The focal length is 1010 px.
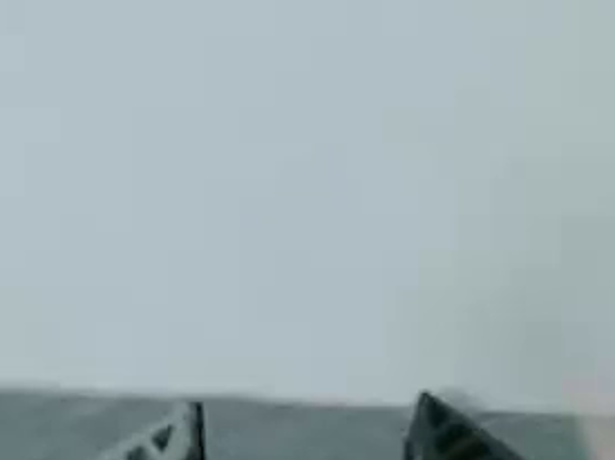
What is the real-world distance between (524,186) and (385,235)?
7.4cm

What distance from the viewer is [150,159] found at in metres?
0.500

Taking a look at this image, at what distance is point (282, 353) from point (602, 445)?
6.94 inches

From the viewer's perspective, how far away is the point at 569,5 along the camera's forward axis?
444 mm

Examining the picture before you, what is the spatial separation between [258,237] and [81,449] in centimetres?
14.1

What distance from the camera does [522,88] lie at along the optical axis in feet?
1.534

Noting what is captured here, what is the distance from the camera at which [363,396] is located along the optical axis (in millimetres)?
572

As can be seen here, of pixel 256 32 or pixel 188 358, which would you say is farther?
pixel 188 358

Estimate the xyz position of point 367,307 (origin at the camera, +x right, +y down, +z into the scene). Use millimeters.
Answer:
(32, 42, 540)

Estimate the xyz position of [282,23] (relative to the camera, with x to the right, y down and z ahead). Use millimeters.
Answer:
(-11, -93, 458)

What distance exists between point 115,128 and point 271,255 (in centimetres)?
10.4

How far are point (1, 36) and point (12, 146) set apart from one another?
58 mm

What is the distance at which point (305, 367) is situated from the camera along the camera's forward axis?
0.567 metres

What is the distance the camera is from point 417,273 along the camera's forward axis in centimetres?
52.6

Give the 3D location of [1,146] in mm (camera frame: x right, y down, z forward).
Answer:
(-151, -41, 500)

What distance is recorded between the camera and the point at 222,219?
517mm

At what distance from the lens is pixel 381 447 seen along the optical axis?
1.611 ft

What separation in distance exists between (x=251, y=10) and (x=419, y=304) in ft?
0.597

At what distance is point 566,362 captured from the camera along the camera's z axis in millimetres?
547
